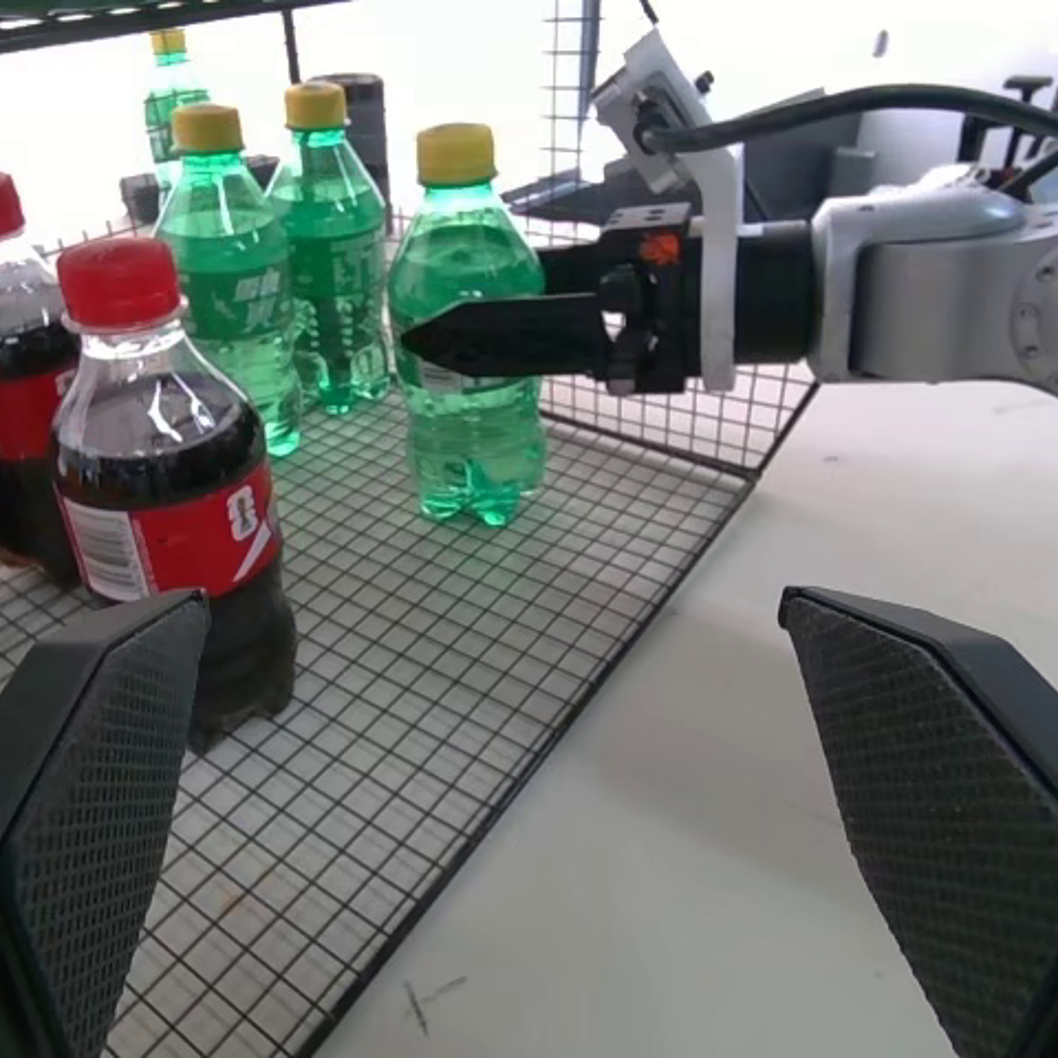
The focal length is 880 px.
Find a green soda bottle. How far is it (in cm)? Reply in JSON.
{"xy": [329, 203], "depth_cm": 41.0}
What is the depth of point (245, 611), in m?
0.261
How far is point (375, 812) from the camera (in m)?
0.264
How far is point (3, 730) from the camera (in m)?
0.068
